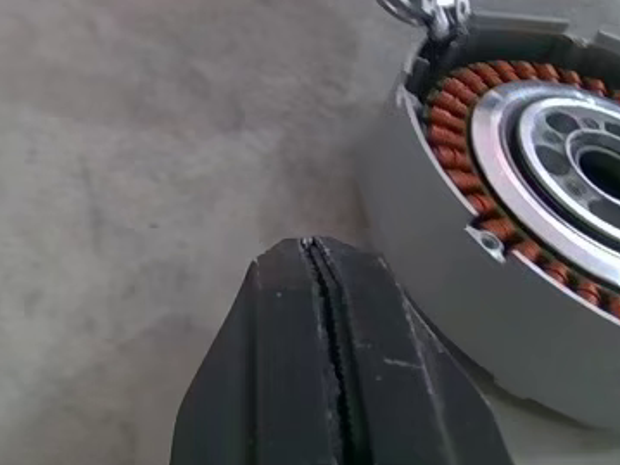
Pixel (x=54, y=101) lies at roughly 13.2 centimeters from the camera.
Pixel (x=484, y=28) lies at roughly 14.8 centimeters from the camera.
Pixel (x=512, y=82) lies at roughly 14.6 centimeters from the camera.
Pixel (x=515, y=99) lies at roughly 14.1 centimeters from the camera.
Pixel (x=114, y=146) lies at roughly 12.9 centimeters from the camera.
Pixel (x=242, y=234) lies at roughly 12.4 centimeters from the camera.
